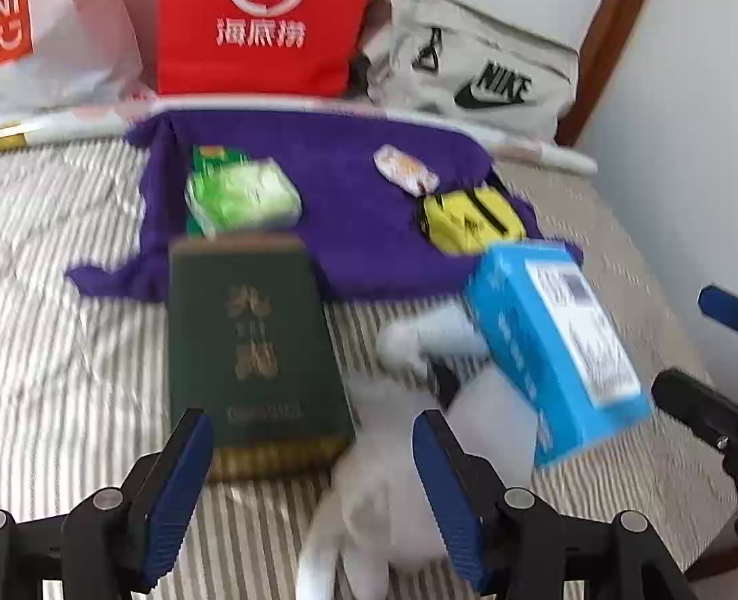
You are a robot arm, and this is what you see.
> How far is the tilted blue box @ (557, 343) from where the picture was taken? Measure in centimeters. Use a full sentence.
The camera is separated from the tilted blue box @ (557, 343) by 24.9 cm.
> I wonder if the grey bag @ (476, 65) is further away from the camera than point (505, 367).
yes
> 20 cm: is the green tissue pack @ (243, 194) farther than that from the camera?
yes
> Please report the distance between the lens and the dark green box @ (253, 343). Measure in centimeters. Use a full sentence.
The dark green box @ (253, 343) lies at roughly 18.1 cm from the camera.
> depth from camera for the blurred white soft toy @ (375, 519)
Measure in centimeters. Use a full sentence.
From where the picture was taken, the blurred white soft toy @ (375, 519) is about 15.4 cm away.
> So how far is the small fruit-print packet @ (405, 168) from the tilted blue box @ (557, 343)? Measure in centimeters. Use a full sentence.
The distance from the small fruit-print packet @ (405, 168) to the tilted blue box @ (557, 343) is 23.4 cm.
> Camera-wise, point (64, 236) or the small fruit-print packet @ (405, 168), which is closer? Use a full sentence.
Measured from the camera, the closer of point (64, 236) and the small fruit-print packet @ (405, 168) is point (64, 236).
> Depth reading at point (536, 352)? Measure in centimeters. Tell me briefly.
The image puts point (536, 352) at a depth of 25.3 cm.
